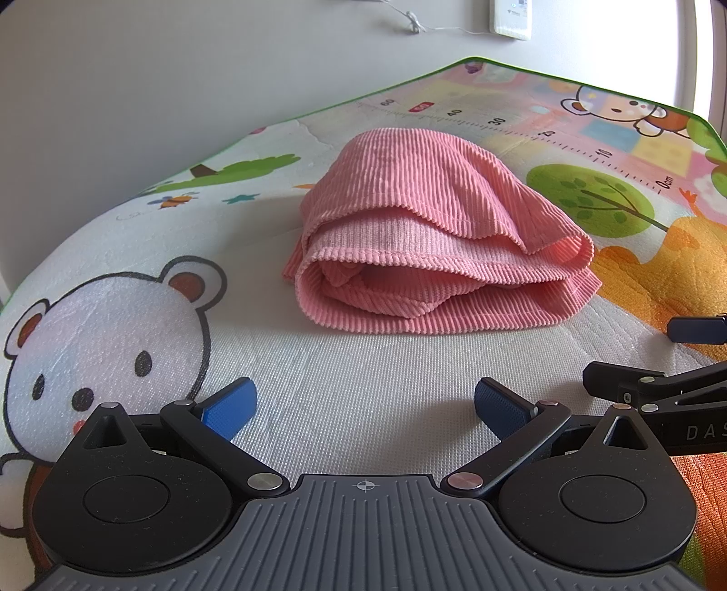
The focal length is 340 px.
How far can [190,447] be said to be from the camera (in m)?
0.07

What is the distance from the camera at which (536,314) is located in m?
0.19

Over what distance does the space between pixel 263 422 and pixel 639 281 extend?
29.1 cm

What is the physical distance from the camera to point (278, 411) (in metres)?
0.15

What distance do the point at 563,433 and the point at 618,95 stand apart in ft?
2.28

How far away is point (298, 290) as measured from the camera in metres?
0.17

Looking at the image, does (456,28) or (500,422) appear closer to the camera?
(500,422)

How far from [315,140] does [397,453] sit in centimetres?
62.4

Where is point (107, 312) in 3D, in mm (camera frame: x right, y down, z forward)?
(-188, 7, 196)

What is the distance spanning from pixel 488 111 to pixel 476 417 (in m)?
0.57

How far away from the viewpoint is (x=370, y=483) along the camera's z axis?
0.06 meters

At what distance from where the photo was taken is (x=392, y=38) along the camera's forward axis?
0.67 m

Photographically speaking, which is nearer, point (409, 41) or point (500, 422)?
point (500, 422)

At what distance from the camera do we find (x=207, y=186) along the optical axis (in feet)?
1.46

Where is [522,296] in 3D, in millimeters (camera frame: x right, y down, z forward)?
(101, -4, 205)

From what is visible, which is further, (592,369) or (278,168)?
(278,168)

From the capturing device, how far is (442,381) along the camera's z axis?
0.16 meters

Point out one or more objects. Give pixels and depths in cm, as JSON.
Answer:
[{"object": "pink ribbed garment", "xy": [432, 227], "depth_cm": 18.5}, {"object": "cartoon play mat", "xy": [346, 386], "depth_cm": 15.9}]
